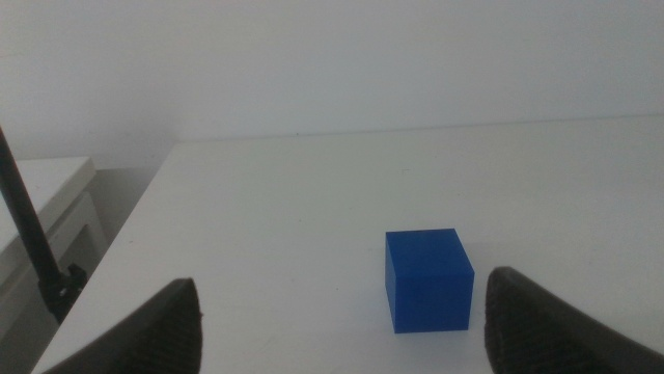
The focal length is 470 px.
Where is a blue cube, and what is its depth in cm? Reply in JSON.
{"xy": [427, 279], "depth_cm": 29.4}
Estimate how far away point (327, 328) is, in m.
0.330
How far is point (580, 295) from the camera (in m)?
0.344
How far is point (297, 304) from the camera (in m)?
0.352
